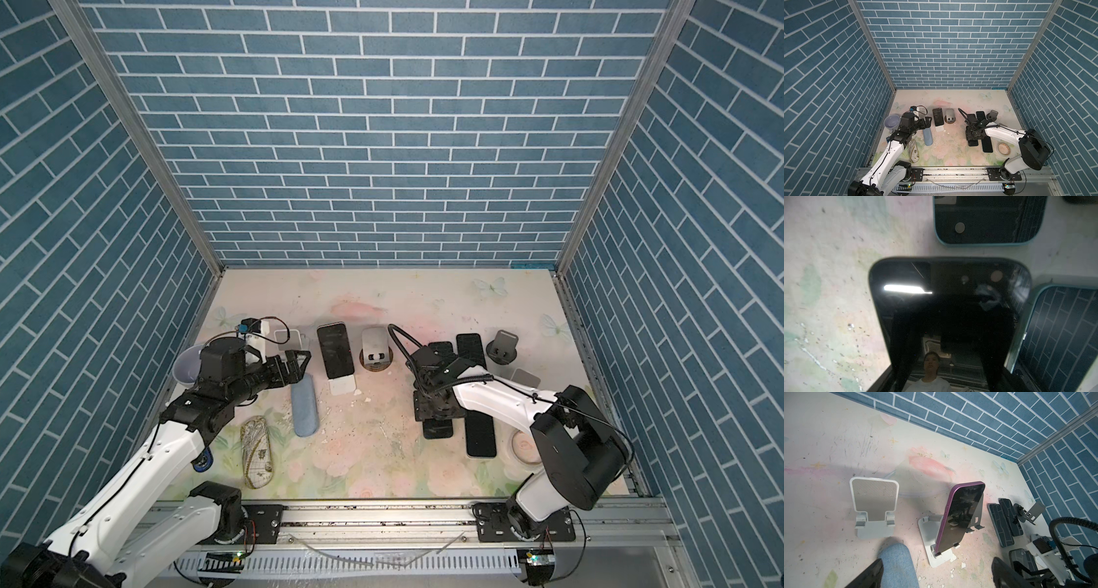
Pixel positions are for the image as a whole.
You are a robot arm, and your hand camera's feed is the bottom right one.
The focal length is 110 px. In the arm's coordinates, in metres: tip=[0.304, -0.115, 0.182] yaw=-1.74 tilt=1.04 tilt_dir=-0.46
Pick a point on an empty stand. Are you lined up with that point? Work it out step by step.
Empty stand: at (874, 500)
Spot straight below the gripper: (901, 564)
Offset right in the picture ~ -0.066 m
Offset up in the picture ~ 0.089 m
Picture right, in the arm's axes = (cos(yaw), sin(yaw)) = (cos(-1.74), sin(-1.74)) = (-0.168, -0.986)
Picture up, in the arm's axes = (-sin(yaw), cos(yaw)) = (0.986, -0.168)
Move = offset right * picture right + offset up * picture up = -0.066 * (-0.168, -0.986) + 0.089 * (0.986, -0.168) = (0.099, 0.050) m
Goal = tip + move = (0.304, -0.115) + (0.099, 0.050) = (0.403, -0.065) m
Length of the move = sqrt(0.099**2 + 0.050**2) = 0.111 m
Lined up (within 0.02 m)? 0.111 >= 0.02, so no
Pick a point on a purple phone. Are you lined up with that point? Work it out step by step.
Purple phone: at (961, 516)
Spot straight below the gripper: (901, 564)
Offset right in the picture ~ 0.071 m
Offset up in the picture ~ 0.066 m
Picture right, in the arm's axes = (cos(yaw), sin(yaw)) = (cos(-1.74), sin(-1.74)) = (-0.168, -0.986)
Picture up, in the arm's axes = (-sin(yaw), cos(yaw)) = (0.986, -0.168)
Move = offset right * picture right + offset up * picture up = 0.071 * (-0.168, -0.986) + 0.066 * (0.986, -0.168) = (0.053, -0.081) m
Goal = tip + move = (0.304, -0.115) + (0.053, -0.081) = (0.357, -0.196) m
Length of the move = sqrt(0.053**2 + (-0.081)**2) = 0.097 m
Lined up (within 0.02 m)? 0.097 >= 0.02, so no
